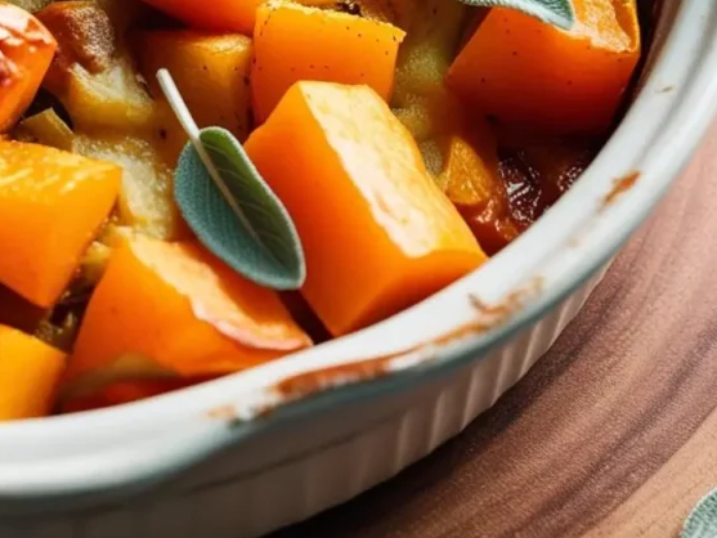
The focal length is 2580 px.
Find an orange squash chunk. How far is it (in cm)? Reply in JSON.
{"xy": [178, 317], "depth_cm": 42.7}
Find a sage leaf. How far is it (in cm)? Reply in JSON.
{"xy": [232, 202], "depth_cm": 43.9}
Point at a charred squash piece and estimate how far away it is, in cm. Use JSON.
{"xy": [358, 205], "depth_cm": 43.6}
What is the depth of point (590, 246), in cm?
42.3
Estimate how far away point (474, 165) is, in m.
0.48
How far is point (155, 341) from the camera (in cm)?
42.8
